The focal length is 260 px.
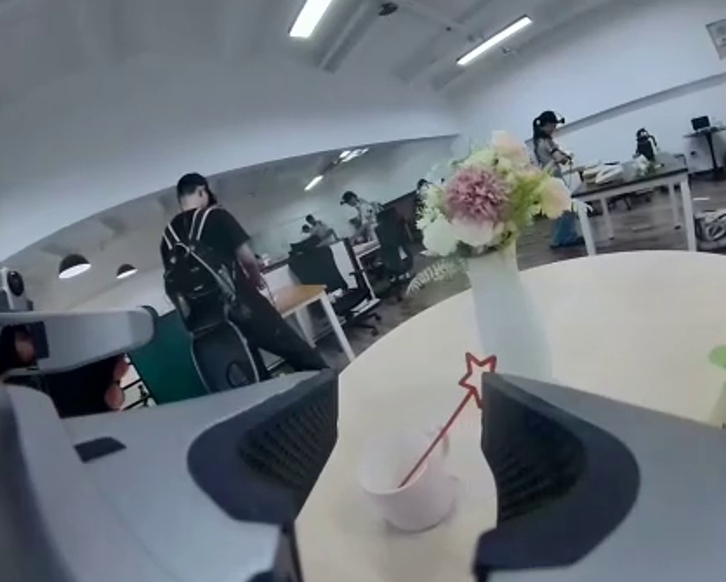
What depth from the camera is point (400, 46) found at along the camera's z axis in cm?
266.2

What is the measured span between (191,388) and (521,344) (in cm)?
265.4

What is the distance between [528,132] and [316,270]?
12.963ft

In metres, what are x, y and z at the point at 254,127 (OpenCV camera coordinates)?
(-1.226, -1.676, 2.414)

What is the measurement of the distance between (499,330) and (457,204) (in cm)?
16.8

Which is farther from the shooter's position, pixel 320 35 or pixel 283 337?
pixel 320 35

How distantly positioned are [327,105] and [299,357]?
2987 millimetres

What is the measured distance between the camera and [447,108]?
400.5 centimetres

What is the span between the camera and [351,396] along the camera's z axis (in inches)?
21.74

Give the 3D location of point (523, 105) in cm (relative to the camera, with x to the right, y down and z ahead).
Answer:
(253.4, -296.3, 302.3)

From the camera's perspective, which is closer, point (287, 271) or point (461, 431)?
point (461, 431)

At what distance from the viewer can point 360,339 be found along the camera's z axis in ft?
8.380

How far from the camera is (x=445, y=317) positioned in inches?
26.73

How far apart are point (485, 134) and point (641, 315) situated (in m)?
4.844

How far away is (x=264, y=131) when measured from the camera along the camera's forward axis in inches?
97.37

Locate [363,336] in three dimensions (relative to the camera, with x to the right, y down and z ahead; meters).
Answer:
(0.004, 0.443, 2.599)

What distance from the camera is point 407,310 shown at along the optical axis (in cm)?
276.1

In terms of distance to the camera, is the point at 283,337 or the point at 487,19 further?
the point at 487,19

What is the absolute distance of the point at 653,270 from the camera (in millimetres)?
361

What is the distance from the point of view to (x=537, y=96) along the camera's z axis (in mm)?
2781

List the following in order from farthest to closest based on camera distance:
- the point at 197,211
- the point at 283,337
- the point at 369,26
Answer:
the point at 369,26
the point at 283,337
the point at 197,211

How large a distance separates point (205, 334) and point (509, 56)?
5.198 m

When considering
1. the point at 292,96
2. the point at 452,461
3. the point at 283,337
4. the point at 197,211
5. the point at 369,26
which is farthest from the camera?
the point at 292,96
